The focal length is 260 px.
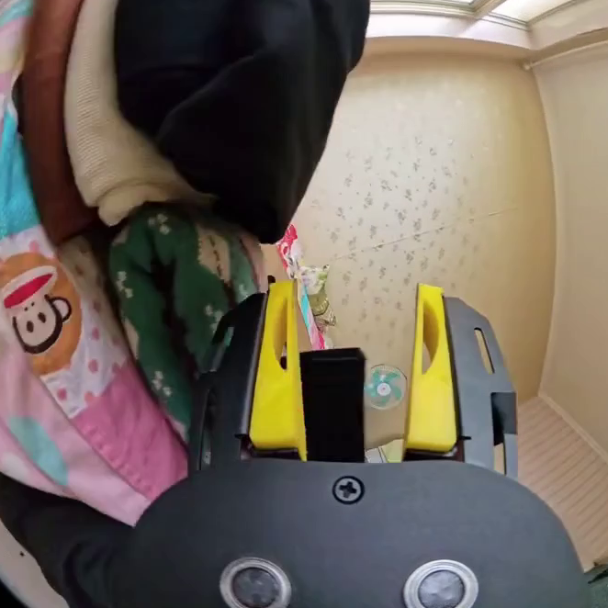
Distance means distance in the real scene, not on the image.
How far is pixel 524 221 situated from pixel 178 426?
2.526 meters

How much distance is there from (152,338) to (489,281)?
2.341 metres

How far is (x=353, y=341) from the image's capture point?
2014 mm

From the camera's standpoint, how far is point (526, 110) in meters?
1.194

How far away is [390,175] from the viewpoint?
1.533 meters

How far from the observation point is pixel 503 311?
1.926 metres

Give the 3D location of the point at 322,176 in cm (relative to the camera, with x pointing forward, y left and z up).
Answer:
(155.3, -9.7, 81.6)

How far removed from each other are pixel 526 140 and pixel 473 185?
73.2 cm

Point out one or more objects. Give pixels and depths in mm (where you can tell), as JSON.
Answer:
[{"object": "wall fan", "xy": [386, 387], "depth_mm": 1838}, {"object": "patterned bedcover", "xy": [16, 298]}]

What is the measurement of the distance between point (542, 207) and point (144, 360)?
2.700 meters

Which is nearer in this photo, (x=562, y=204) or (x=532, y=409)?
(x=562, y=204)

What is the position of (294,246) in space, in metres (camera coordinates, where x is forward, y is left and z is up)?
(1.546, 0.064, 0.342)

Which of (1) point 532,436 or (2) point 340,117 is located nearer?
(2) point 340,117

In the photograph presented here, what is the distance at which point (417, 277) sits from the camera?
1.798m

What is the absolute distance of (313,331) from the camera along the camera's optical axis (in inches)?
57.91

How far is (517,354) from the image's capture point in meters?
2.123

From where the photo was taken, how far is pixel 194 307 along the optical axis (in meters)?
0.178
